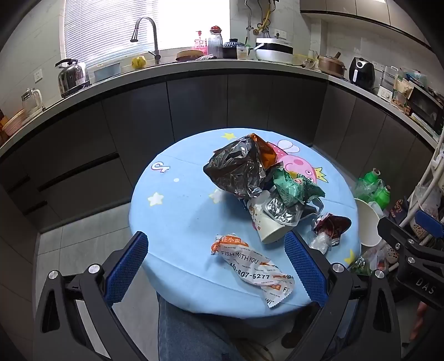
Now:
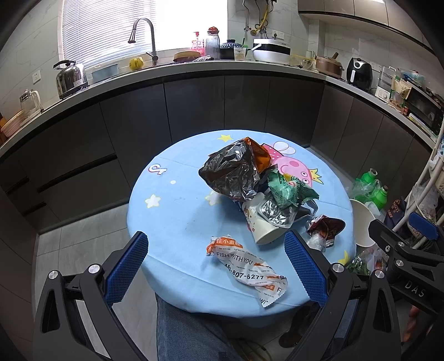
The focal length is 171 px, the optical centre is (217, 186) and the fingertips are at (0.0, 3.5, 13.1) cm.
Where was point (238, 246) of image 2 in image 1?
[243, 244]
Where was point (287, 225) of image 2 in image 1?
[293, 223]
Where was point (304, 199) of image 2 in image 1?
[310, 197]
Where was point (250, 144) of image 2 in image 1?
[256, 140]
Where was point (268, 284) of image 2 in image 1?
[274, 284]
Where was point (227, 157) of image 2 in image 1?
[233, 154]
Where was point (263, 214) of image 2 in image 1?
[269, 212]
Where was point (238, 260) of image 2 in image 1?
[244, 259]
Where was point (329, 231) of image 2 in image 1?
[335, 229]
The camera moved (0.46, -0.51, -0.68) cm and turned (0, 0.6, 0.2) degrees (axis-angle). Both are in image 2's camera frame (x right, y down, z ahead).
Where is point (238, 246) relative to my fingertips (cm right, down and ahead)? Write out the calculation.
Match in image 1: (243, 244)
Lens distortion: small
Without the rotation = (243, 244) rotated by (0, -0.6, -0.2) degrees = (241, 244)
Disparity in x = 241 - 238 = 3 px, too small to triangulate
Estimated depth ≈ 24.7 cm
Right of the camera ≈ 3.1 cm
Down from the camera ≈ 9.0 cm
Offset = (right, down, depth) - fingertips = (3.1, 9.0, 24.7) - (0.0, 3.5, 13.1) = (3.1, 5.5, 11.6) cm
Between the fingers? no
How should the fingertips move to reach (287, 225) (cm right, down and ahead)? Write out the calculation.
Match in image 1: (293, 223)
Lens distortion: small
Without the rotation = (293, 223) rotated by (0, -0.6, -0.2) degrees = (291, 223)
Disparity in x = 291 - 287 = 4 px, too small to triangulate
Estimated depth ≈ 25.8 cm
Right of the camera ≈ 11.4 cm
Down from the camera ≈ 6.3 cm
Offset = (right, down, depth) - fingertips = (11.4, 6.3, 25.8) - (0.0, 3.5, 13.1) = (11.4, 2.8, 12.7) cm
Between the fingers? no
